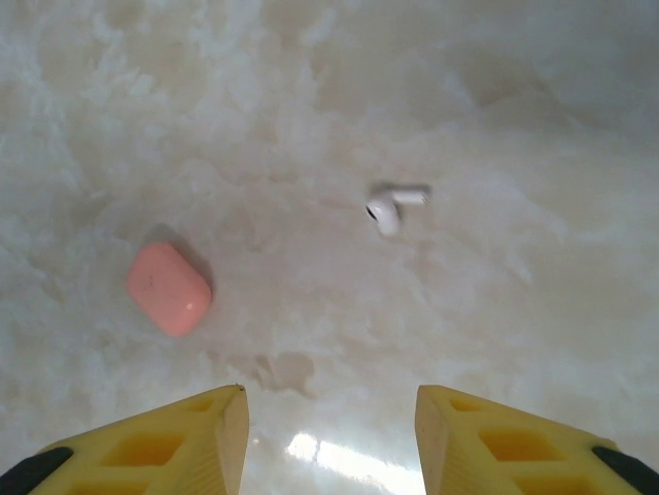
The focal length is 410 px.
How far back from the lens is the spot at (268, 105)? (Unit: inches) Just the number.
9.7
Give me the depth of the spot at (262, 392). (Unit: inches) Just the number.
9.9
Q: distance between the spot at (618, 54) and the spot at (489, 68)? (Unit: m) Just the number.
0.055
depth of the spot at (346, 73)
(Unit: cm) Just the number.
22.9
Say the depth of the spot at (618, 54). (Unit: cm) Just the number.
18.4
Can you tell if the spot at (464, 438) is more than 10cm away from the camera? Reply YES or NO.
NO
